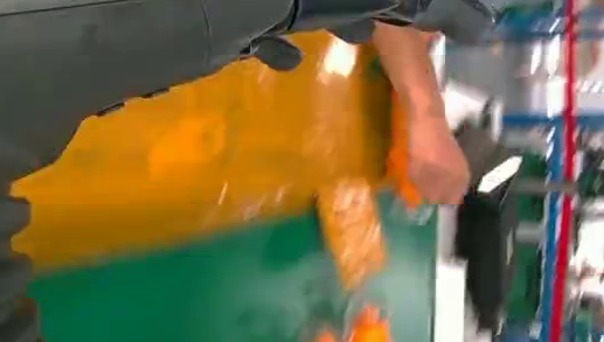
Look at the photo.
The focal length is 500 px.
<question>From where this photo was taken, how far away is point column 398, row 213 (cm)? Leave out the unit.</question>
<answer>77.7</answer>
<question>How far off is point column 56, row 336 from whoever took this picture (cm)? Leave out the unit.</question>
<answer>33.7</answer>
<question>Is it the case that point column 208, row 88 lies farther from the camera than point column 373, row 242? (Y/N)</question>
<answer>N.</answer>
